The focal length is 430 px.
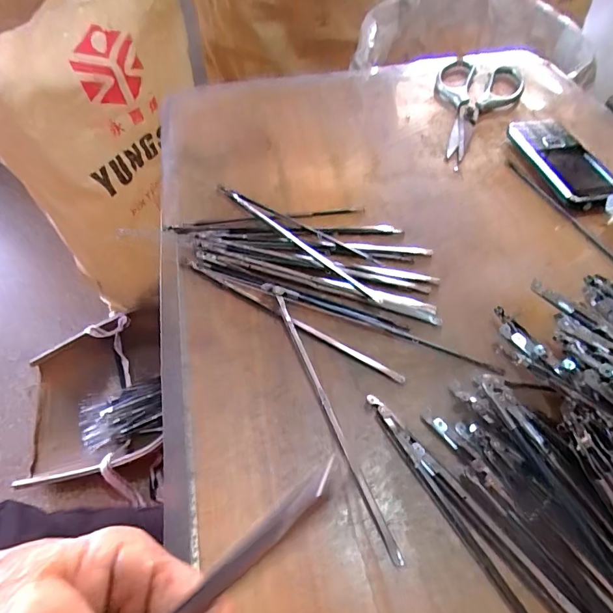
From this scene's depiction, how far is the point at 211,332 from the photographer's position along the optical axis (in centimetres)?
29.8

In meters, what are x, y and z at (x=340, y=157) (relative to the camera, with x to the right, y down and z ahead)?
(0.035, -0.153, 0.436)

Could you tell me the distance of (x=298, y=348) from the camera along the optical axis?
0.940 ft

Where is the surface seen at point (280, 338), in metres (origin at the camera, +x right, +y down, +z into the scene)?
(-0.018, 0.022, 0.293)

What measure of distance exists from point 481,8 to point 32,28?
770mm

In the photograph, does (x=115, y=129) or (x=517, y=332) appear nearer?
(x=517, y=332)

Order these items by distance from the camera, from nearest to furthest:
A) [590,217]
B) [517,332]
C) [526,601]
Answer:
[526,601] < [517,332] < [590,217]

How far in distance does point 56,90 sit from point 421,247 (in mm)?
590

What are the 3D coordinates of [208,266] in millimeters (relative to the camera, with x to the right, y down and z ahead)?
(-76, -31, 329)

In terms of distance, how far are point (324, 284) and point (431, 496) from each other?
15.7cm

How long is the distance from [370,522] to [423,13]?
34.56 inches

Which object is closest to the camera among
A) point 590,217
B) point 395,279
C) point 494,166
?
point 395,279

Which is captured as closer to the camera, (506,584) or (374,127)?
(506,584)

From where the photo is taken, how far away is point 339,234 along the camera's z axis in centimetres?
35.1

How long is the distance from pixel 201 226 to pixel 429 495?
0.262m

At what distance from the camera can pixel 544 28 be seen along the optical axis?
717mm

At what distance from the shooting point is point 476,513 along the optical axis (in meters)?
0.222

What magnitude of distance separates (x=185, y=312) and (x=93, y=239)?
1.763 ft

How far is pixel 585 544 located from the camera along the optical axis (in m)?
0.202

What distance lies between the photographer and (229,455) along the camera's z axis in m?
0.247

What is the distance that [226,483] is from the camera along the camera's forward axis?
23.6cm

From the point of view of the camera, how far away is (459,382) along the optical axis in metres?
0.271
